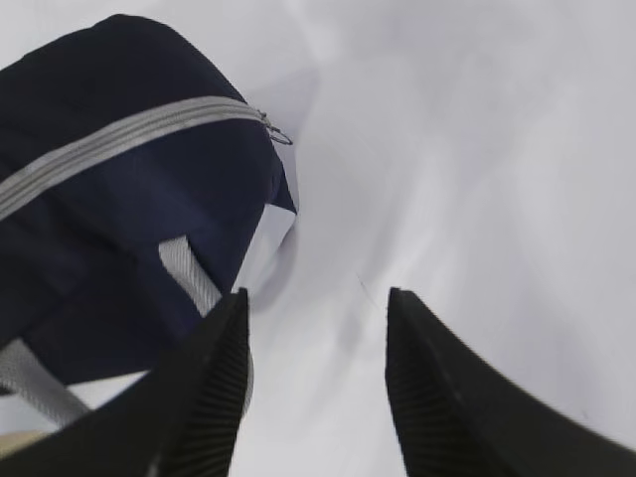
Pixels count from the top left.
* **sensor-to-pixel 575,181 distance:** 43 cm.
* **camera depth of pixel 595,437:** 6 cm.
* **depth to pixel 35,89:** 24 cm.
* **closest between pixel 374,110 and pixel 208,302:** Pixel 208,302.
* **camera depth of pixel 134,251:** 25 cm.
